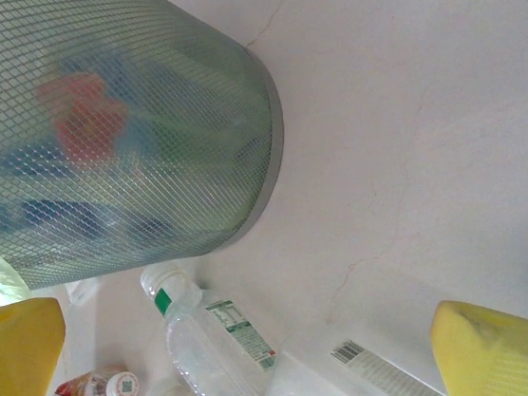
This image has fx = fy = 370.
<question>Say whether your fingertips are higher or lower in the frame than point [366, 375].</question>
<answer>Higher.</answer>
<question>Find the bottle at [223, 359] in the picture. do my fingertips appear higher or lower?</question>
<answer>Higher.</answer>
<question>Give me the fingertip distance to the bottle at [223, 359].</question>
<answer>Approximately 20.2 centimetres.</answer>
